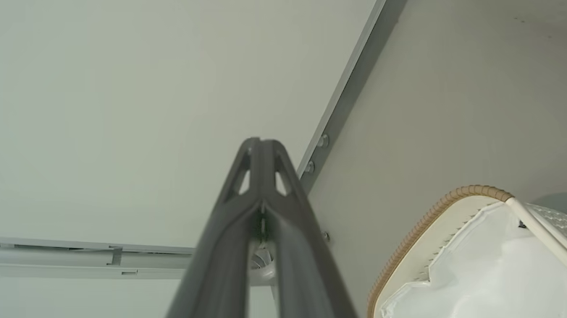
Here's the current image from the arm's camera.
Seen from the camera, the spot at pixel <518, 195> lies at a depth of 527 millimetres.
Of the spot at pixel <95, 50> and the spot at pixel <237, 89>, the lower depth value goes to the spot at pixel <95, 50>.
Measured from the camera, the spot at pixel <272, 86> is 804 millimetres away.
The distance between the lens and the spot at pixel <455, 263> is 510 millimetres.
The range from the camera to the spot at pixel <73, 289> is 814 millimetres.
